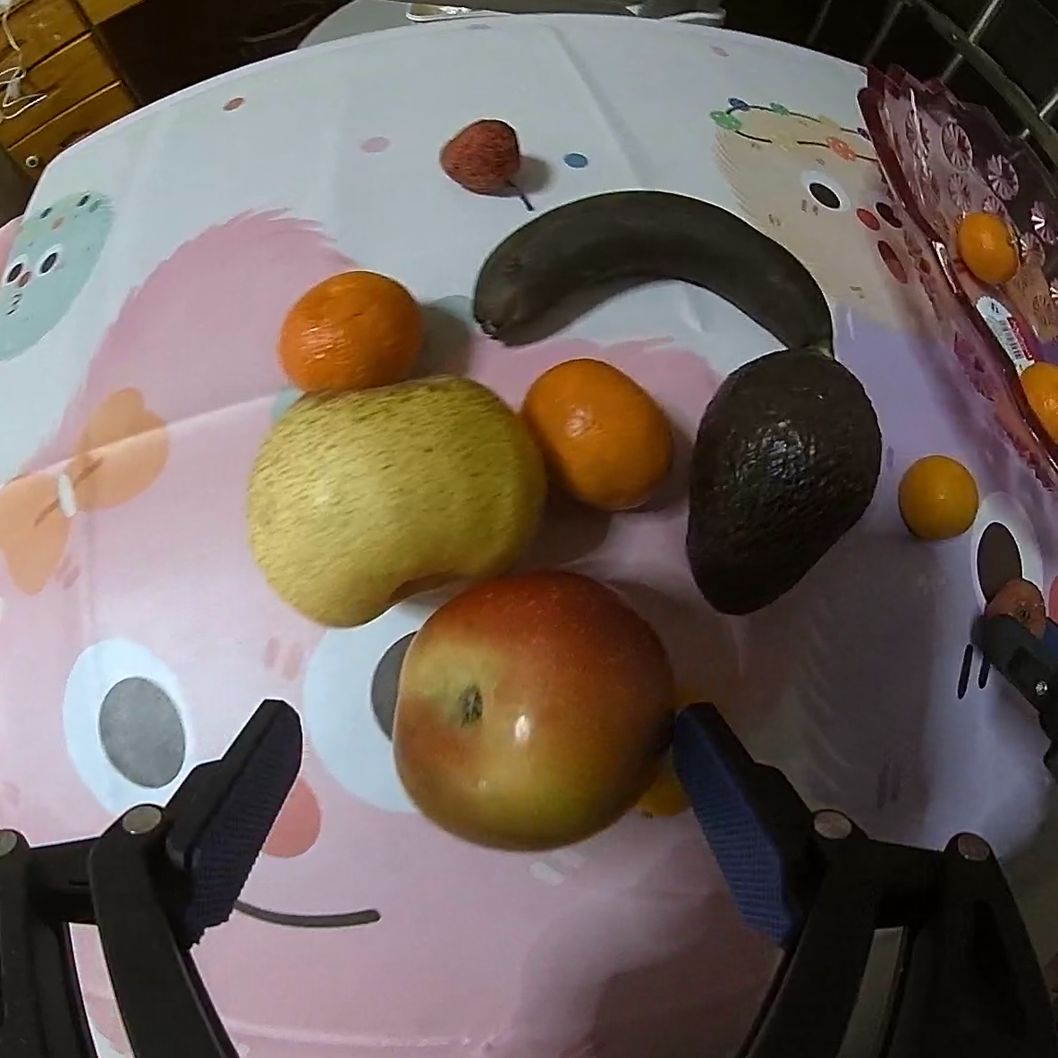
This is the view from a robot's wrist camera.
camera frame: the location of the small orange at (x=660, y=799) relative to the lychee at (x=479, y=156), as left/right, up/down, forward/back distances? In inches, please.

Right: 1.9 in; down: 8.4 in; back: 1.2 in.

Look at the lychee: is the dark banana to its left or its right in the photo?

Right.

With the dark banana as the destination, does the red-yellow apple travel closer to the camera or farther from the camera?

Farther.

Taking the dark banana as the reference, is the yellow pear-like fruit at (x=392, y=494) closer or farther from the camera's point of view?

Closer.

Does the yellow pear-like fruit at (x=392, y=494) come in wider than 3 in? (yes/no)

No.

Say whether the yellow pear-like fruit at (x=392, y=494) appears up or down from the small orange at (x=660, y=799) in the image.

Up.

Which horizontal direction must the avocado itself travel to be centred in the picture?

Left.

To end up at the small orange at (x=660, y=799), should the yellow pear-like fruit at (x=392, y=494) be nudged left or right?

Right.

